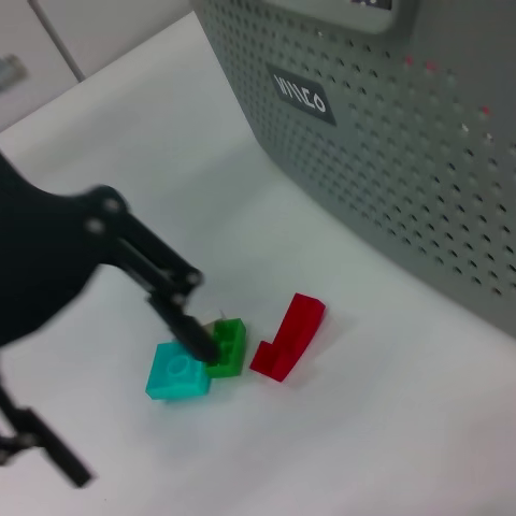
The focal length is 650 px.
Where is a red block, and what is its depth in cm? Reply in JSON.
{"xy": [274, 360], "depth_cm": 32.3}
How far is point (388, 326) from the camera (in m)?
0.322
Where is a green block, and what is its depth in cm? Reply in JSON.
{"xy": [228, 332], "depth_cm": 34.8}
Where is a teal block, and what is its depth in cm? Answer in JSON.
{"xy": [178, 376], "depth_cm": 33.8}
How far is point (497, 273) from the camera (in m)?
0.253
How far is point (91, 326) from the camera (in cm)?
42.0
